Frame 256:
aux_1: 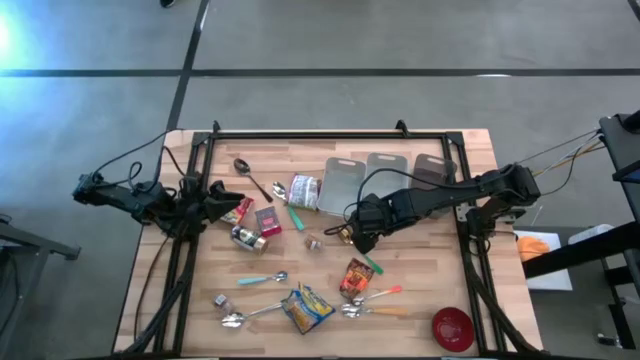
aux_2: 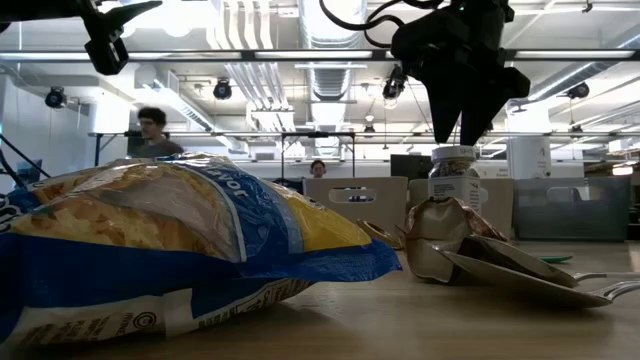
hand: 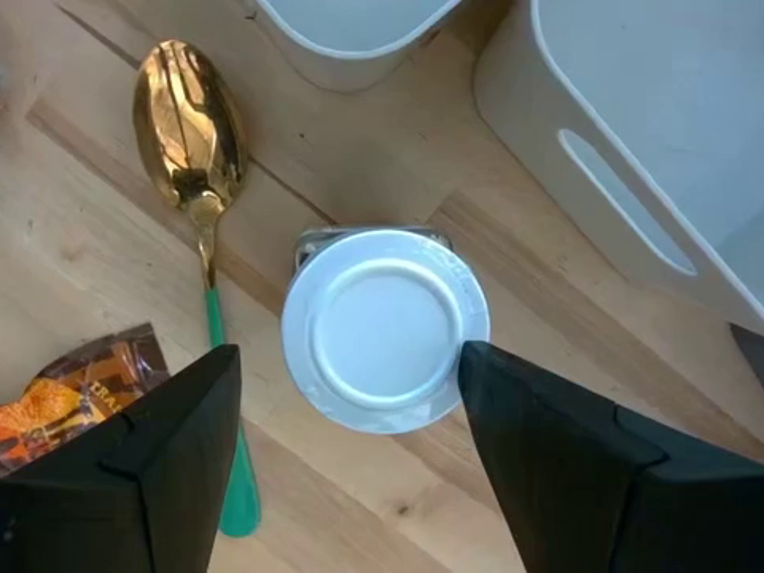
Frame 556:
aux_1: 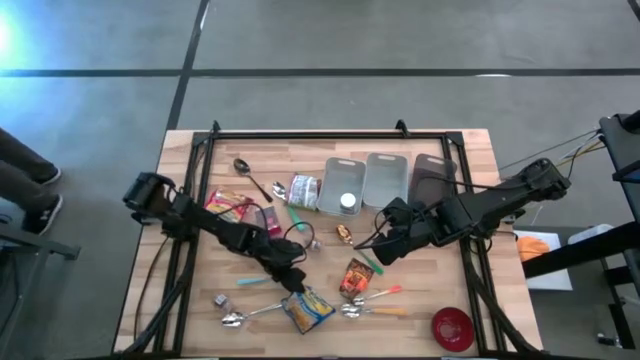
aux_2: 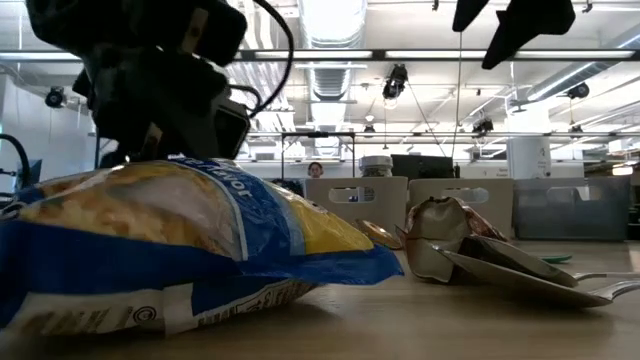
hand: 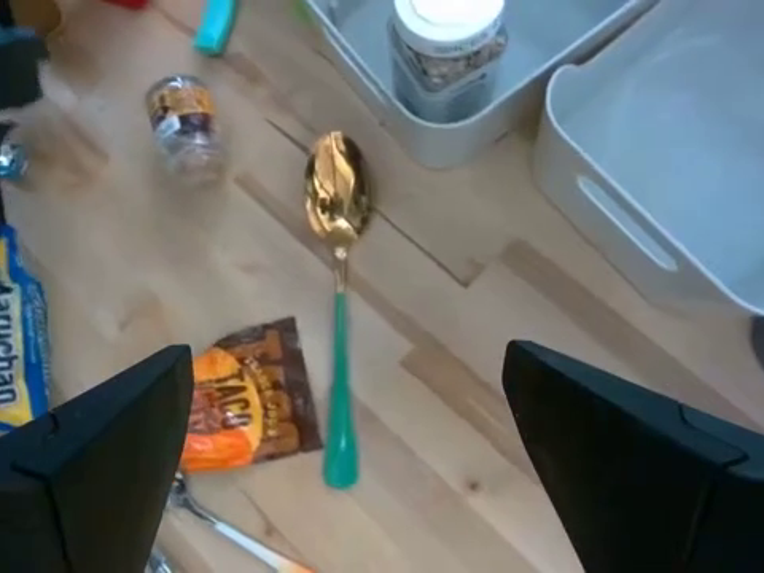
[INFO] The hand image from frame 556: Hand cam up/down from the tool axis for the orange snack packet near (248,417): down
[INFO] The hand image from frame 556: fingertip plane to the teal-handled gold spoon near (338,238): 200 mm
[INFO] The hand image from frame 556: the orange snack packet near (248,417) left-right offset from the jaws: 48 mm left
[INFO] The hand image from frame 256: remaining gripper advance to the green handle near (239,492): 85 mm
